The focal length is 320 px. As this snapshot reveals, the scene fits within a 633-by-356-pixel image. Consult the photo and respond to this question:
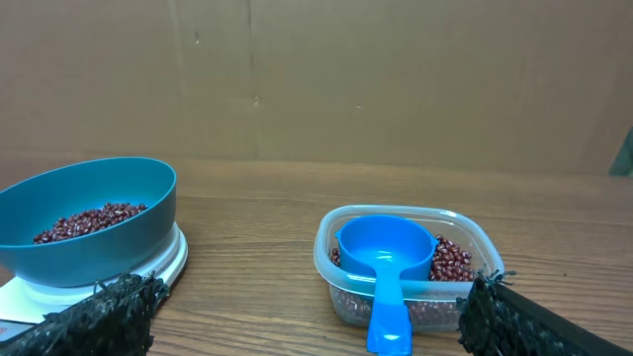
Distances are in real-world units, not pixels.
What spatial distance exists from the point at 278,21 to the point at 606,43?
0.526 metres

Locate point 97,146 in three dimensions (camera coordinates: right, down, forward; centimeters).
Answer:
(-46.6, -6.3, 68.6)

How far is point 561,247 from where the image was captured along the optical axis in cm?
40.1

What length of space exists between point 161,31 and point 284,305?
0.523 meters

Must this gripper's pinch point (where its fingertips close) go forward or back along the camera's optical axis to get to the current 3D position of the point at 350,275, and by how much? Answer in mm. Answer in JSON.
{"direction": "forward", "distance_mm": 162}

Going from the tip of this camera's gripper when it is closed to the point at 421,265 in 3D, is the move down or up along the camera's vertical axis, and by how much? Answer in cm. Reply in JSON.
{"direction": "down", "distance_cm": 3.9}

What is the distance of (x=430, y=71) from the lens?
1.803 ft

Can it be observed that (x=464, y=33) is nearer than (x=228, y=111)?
Yes

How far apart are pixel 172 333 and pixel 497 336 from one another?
0.291m

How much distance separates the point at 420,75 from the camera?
0.555 meters

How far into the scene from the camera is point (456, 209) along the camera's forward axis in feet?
1.593

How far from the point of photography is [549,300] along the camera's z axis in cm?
32.6

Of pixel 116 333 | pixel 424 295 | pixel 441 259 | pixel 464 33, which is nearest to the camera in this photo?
pixel 116 333

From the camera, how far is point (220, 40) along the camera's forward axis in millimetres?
567

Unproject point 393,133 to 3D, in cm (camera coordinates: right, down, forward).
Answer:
(15.0, -7.9, 60.3)

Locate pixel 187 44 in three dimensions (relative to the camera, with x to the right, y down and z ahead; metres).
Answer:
(-0.228, -0.237, 0.577)

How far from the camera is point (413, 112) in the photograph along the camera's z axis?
58.2 cm

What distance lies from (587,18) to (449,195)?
1.119 ft

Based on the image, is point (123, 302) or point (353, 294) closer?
point (123, 302)

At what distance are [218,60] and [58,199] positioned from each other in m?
0.344

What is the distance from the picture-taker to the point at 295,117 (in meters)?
0.610

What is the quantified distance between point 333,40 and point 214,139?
11.90 inches

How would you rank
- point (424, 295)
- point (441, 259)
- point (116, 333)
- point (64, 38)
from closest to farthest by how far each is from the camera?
point (116, 333), point (424, 295), point (441, 259), point (64, 38)

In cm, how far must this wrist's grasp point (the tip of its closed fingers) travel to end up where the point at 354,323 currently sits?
22.7

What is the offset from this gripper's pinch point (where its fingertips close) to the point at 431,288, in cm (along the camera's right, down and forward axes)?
(9.2, 5.2, 15.2)

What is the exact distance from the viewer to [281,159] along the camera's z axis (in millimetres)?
650

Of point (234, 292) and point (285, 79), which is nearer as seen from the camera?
point (234, 292)
